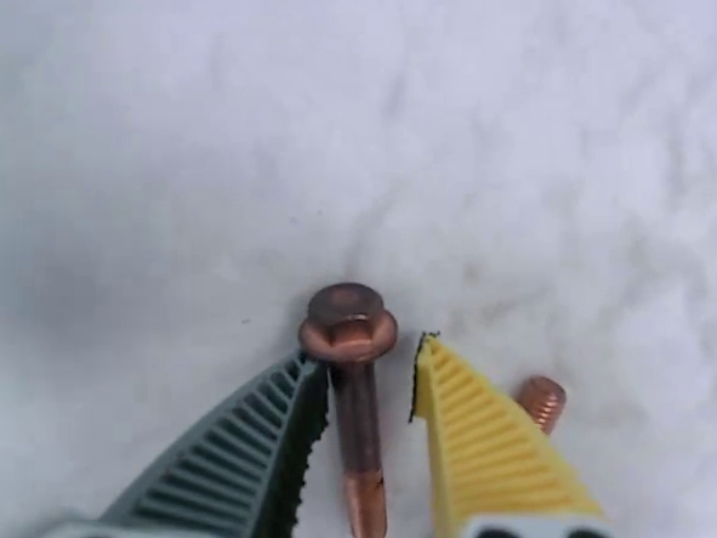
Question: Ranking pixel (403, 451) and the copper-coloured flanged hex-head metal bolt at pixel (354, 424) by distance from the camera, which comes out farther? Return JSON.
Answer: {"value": "pixel (403, 451)"}

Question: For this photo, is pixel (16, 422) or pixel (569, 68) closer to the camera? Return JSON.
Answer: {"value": "pixel (569, 68)"}

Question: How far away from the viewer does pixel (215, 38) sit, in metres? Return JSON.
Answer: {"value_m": 0.110}

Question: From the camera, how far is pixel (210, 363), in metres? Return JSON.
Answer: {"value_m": 0.135}

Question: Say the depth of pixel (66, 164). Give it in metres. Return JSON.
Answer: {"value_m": 0.118}

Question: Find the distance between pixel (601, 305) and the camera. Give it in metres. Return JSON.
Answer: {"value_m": 0.131}

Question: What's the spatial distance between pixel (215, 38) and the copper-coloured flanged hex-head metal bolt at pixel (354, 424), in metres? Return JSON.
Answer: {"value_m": 0.086}

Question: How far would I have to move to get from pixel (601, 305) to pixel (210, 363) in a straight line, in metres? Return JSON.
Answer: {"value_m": 0.096}

